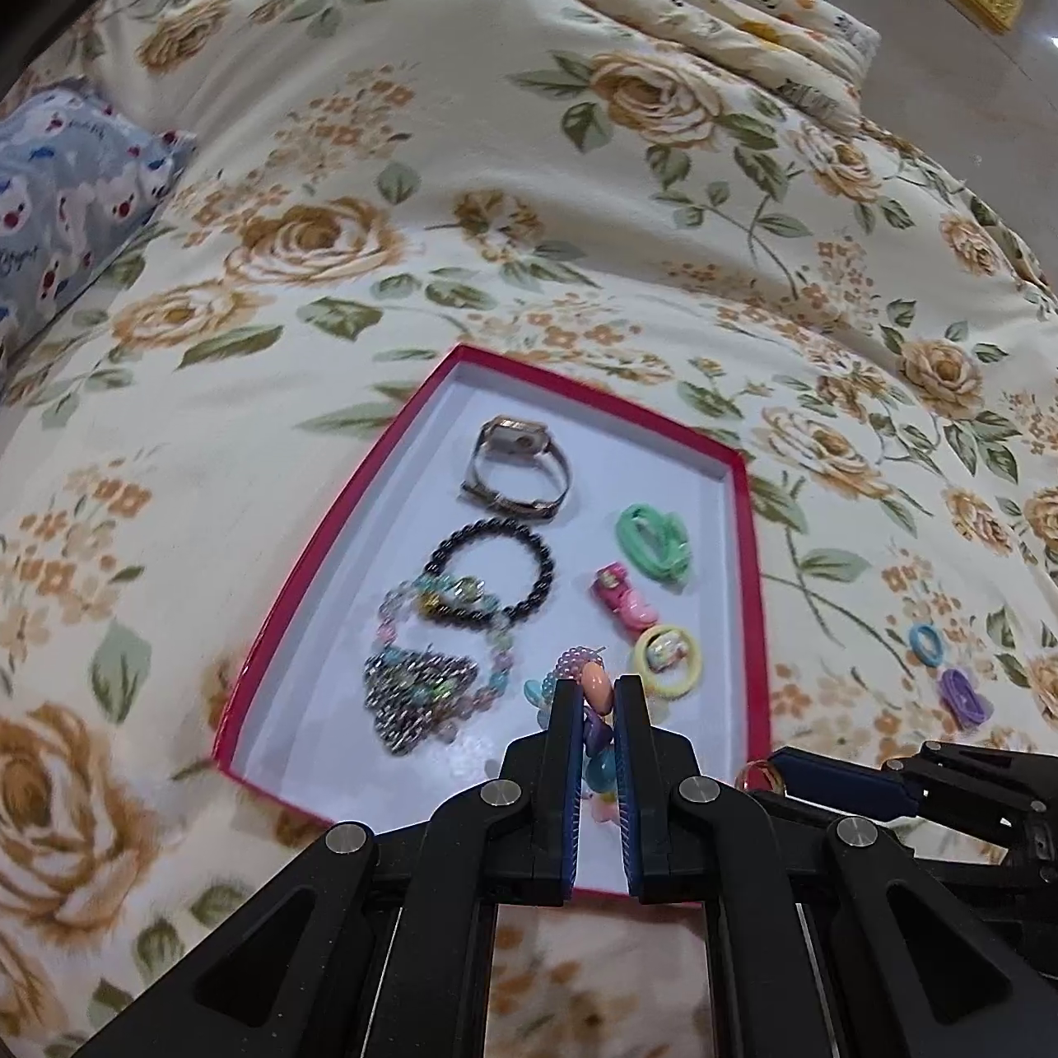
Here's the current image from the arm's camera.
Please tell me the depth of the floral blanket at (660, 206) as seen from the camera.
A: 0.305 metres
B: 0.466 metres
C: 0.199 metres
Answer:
B
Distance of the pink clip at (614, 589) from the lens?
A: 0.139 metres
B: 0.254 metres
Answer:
B
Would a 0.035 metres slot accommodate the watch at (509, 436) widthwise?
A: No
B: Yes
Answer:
A
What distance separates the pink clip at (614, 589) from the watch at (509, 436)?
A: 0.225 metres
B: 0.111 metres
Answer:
B
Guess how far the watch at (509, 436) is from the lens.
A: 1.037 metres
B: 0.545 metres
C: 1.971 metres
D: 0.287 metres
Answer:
D
